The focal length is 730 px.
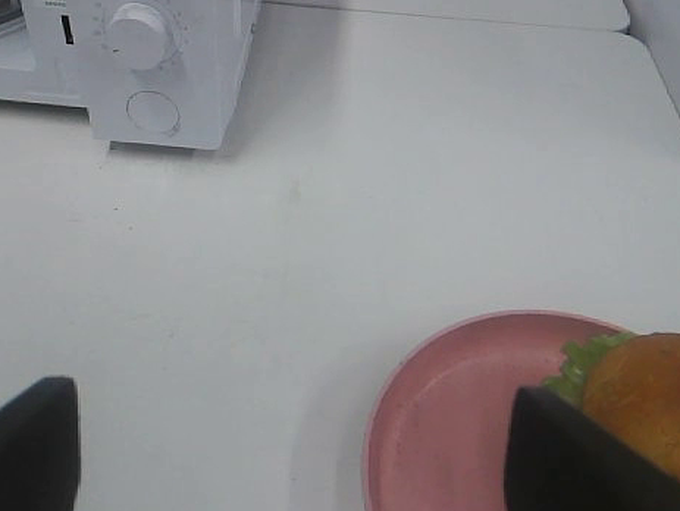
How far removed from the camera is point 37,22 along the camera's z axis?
44.4 cm

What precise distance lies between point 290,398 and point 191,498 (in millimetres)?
74

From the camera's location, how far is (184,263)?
46.1 centimetres

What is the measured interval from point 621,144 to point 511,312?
22.2cm

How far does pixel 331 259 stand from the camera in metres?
0.471

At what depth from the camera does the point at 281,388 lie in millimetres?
406

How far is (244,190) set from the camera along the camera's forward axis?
509 mm

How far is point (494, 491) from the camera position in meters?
0.371

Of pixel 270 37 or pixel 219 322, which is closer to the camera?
pixel 219 322

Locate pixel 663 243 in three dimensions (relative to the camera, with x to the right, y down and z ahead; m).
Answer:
(0.212, -0.008, 0.500)

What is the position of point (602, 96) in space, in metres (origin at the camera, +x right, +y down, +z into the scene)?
(0.212, -0.129, 0.607)

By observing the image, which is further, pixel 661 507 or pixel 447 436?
pixel 447 436

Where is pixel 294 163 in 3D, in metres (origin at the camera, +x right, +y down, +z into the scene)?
(-0.033, -0.067, 0.531)

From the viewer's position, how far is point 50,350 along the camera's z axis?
1.348ft

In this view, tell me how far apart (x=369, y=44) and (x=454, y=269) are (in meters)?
0.259

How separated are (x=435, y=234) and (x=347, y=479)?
0.183 meters

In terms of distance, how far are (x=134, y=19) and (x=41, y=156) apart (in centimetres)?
14.8

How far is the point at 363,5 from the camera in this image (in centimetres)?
68.3

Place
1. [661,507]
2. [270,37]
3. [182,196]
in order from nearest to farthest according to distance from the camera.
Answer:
[661,507] < [182,196] < [270,37]

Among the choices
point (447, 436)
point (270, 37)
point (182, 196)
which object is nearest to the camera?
point (447, 436)

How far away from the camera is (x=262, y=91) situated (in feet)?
1.921

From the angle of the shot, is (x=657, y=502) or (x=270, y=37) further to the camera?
(x=270, y=37)
